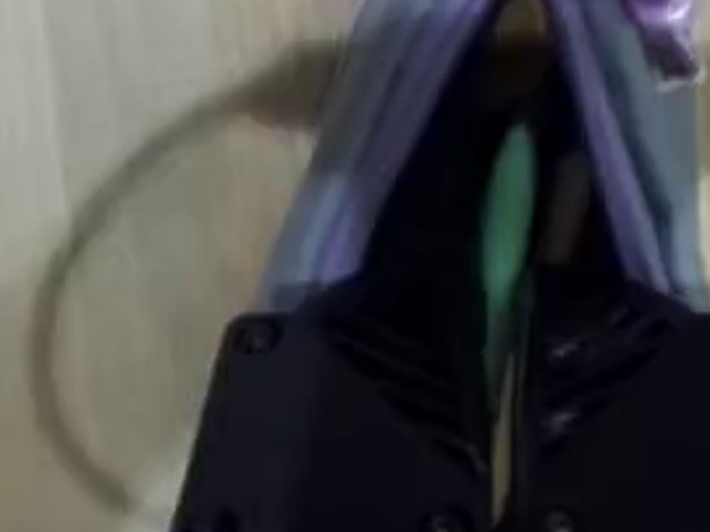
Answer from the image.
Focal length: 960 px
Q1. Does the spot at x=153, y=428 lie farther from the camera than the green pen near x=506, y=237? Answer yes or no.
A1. Yes

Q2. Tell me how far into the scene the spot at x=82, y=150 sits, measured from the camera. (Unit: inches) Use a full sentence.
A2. The camera sees the spot at x=82, y=150 at a depth of 11.0 in.

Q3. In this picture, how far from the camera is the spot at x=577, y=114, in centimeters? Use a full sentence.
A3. The range from the camera to the spot at x=577, y=114 is 18.9 cm.

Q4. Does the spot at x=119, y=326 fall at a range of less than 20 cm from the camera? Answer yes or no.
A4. No

